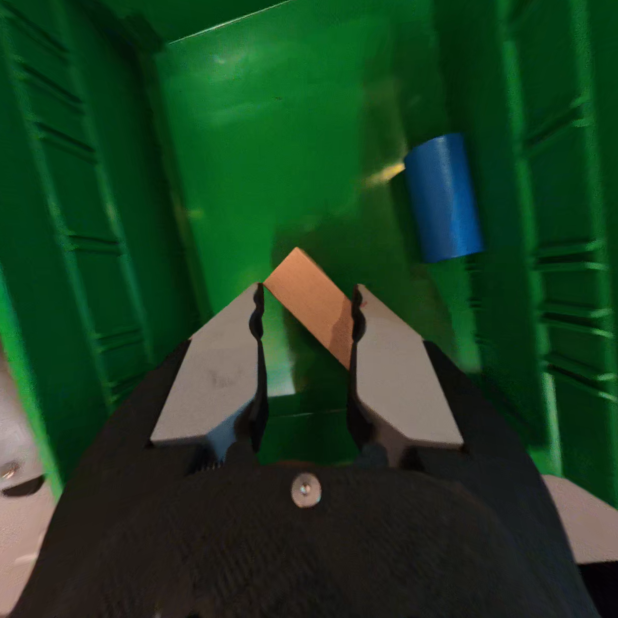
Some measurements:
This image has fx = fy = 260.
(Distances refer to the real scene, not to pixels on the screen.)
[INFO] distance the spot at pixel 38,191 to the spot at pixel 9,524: 12.2 inches
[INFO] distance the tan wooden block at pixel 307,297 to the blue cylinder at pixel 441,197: 3.4 inches
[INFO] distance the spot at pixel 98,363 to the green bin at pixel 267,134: 6.4 inches
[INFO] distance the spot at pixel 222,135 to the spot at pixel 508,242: 7.1 inches
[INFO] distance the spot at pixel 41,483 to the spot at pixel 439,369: 12.2 inches
